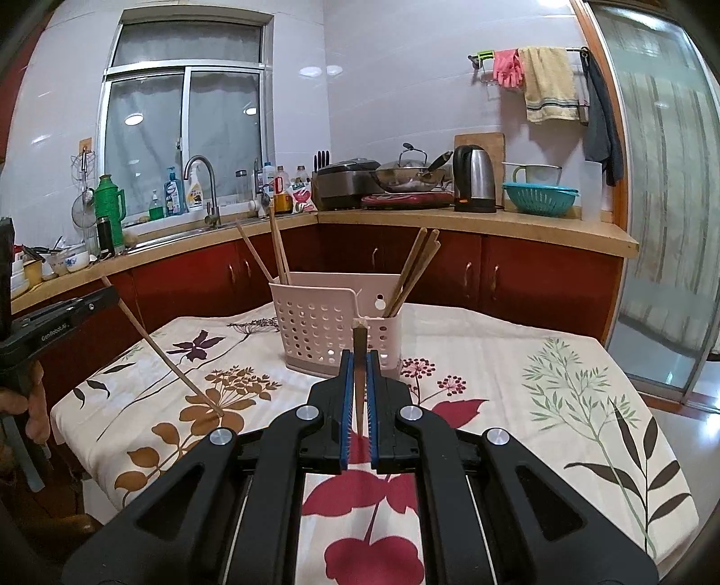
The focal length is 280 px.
Prompt: Work out how far the holder near column 332, row 327 is from the camera's viewpoint.
Response: 0.371 m.

Prompt: Which object has the greater depth, point column 505, row 102 or point column 287, row 344?
Response: Point column 505, row 102 lies farther out.

Prompt: How far does the camera sit from point column 146, row 252?
Response: Estimated at 0.684 m.

Prompt: Estimate how far from the lens point column 490, row 434 is.
Response: About 0.063 m from the camera.

